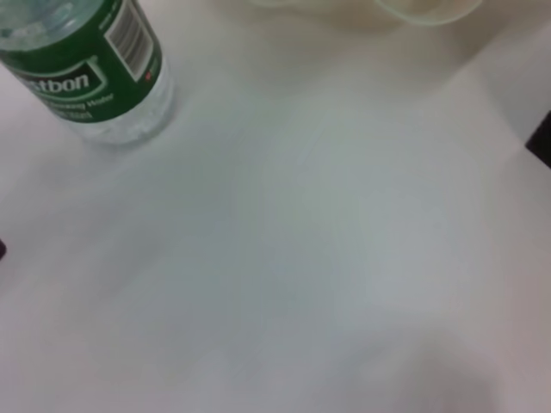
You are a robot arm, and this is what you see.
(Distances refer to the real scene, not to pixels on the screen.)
**Question:** The spot at (467, 227) and the spot at (208, 171): distance?
**Answer:** 0.12 metres

**Question:** In terms of distance to the camera, which is greater: the spot at (88, 73) or the spot at (208, 171)?
**Answer:** the spot at (208, 171)

**Question:** How far into the scene is the spot at (467, 227), counting from the camera?
**Answer:** 0.23 metres

**Question:** Estimate the distance that separates the spot at (363, 204) and the spot at (88, 73).
**Answer:** 0.13 metres

**Question:** Looking at this photo, what's the depth of the spot at (488, 54)?
**Answer:** 0.25 metres

**Question:** Give the range difference of the spot at (512, 31) relative to the spot at (393, 296).
**Answer:** 0.04 metres

**Question:** How distant is the spot at (512, 31) from the spot at (488, 54)?
**Answer:** 0.02 metres

